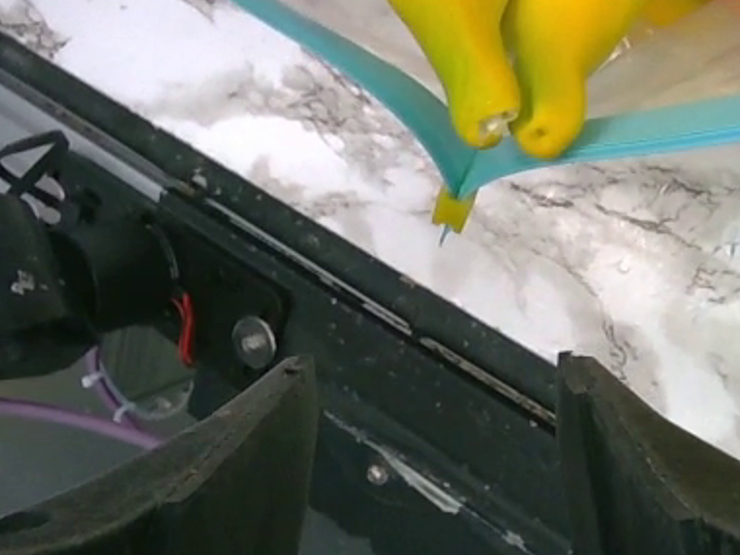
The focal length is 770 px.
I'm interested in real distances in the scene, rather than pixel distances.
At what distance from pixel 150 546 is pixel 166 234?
40.1 centimetres

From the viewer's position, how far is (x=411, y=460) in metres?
0.403

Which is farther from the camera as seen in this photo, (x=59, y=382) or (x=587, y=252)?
(x=59, y=382)

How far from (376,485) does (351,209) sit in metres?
0.150

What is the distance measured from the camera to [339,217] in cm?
39.7

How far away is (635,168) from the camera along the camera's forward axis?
30.6 cm

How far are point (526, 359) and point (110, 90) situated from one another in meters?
0.299

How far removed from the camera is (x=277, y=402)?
12.0cm

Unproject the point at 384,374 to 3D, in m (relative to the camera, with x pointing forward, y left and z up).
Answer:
(0.403, -0.008, -0.051)

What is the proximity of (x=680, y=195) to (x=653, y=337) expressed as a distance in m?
0.062

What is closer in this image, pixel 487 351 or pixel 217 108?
pixel 487 351

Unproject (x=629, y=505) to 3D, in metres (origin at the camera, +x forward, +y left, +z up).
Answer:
(0.082, -0.029, -0.025)

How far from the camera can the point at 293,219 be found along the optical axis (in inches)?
16.50

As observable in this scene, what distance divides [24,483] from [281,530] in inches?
22.13

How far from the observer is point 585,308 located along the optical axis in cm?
33.1

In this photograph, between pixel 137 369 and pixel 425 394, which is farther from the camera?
pixel 137 369

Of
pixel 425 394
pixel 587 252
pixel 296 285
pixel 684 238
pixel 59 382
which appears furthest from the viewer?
pixel 59 382

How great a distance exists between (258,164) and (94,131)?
13.2 cm

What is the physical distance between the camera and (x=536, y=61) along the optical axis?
139 millimetres

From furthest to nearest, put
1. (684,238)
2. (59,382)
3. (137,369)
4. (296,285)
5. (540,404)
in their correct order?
(59,382) > (137,369) > (296,285) > (540,404) > (684,238)

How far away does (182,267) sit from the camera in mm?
460

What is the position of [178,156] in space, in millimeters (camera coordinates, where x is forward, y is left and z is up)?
(458, 109, 70)

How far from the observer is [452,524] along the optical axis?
39.3 cm
